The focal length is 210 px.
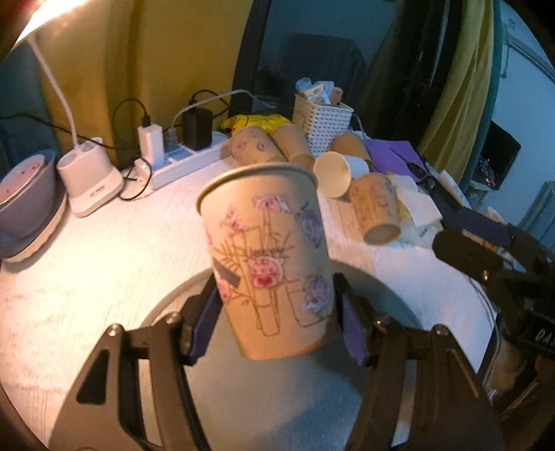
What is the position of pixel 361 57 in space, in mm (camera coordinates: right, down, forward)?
(317, -620, 557)

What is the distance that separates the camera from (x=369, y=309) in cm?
7.9

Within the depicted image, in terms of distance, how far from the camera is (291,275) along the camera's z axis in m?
0.085

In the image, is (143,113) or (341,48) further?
(341,48)

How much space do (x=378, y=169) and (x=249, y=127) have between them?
268mm

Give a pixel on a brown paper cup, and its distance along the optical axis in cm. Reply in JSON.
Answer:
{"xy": [270, 257], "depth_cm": 8.6}

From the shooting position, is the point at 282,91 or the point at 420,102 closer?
the point at 282,91

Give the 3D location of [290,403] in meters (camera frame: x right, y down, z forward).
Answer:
(0.012, 0.145, 0.126)

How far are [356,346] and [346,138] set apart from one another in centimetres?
39.7

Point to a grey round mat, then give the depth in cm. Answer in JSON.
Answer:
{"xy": [277, 392], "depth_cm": 13.2}

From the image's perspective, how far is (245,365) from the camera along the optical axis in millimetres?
146

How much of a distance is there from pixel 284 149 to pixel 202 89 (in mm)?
182

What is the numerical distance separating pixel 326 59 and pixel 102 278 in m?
0.710

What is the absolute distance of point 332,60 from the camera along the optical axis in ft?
1.603

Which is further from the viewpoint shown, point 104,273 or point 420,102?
point 420,102

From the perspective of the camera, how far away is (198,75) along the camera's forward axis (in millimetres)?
271

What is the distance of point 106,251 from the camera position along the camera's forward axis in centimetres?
19.2

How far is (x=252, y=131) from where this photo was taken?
31.9 centimetres

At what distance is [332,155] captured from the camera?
0.984 ft
